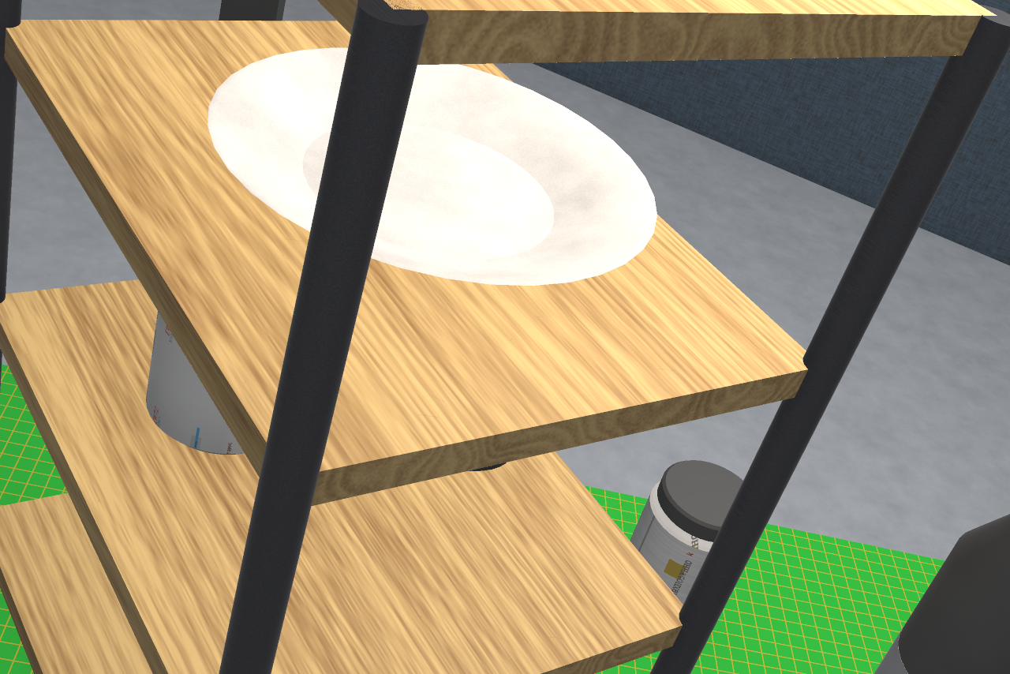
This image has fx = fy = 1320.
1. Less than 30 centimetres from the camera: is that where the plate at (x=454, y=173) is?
No.
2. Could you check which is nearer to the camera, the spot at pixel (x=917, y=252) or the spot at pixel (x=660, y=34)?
The spot at pixel (x=660, y=34).
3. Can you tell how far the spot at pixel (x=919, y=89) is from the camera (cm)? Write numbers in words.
Three hundred eleven centimetres.
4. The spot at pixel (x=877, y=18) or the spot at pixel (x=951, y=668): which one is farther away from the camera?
The spot at pixel (x=951, y=668).
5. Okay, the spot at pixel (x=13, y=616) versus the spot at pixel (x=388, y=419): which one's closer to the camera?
The spot at pixel (x=388, y=419).
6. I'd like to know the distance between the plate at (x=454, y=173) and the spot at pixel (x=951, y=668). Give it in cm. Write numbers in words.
Forty centimetres.
